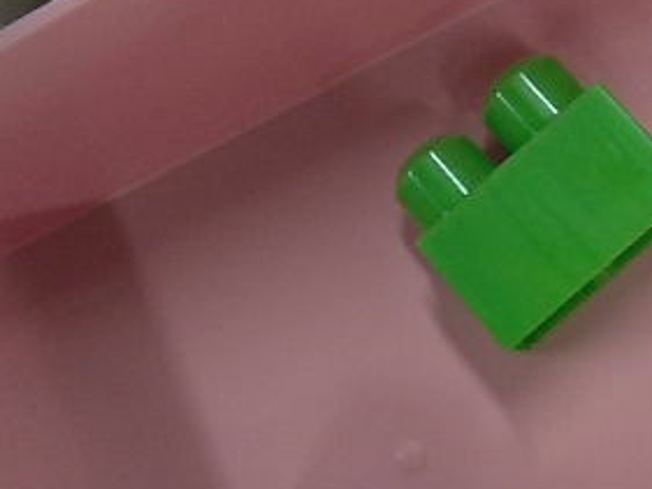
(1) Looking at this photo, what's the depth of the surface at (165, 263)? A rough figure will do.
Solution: 34 cm.
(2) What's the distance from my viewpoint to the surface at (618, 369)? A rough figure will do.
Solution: 29 cm, roughly.
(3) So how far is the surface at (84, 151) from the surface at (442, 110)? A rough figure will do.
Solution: About 10 cm apart.
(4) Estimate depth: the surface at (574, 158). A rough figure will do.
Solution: It's roughly 27 cm from the lens.
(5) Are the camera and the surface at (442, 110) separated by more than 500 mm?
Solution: No
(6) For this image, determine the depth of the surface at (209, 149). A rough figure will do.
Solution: It's about 33 cm away.
